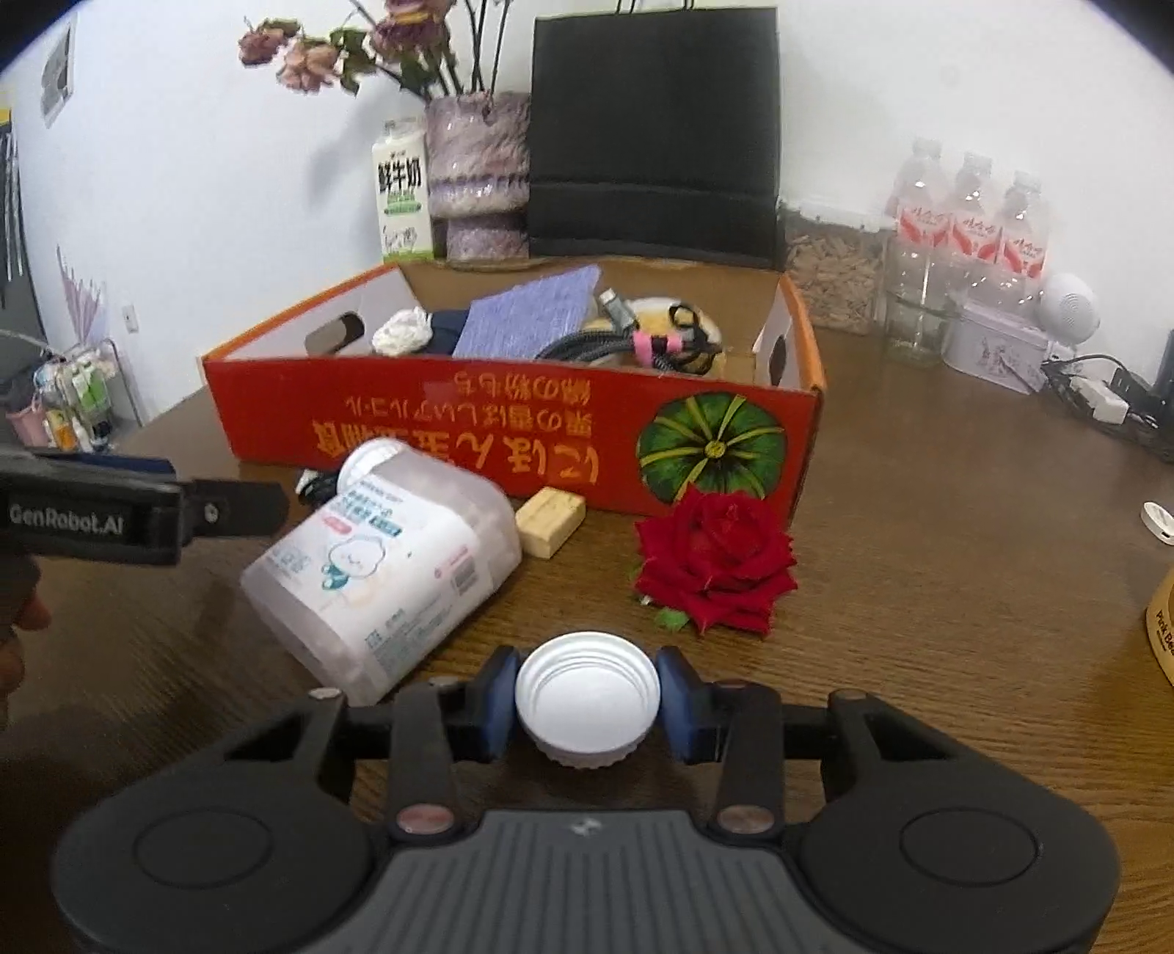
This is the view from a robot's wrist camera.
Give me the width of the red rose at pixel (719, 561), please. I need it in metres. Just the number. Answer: 0.054
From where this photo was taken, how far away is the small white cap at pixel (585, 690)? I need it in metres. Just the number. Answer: 0.129
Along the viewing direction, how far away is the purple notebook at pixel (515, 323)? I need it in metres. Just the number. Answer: 0.313
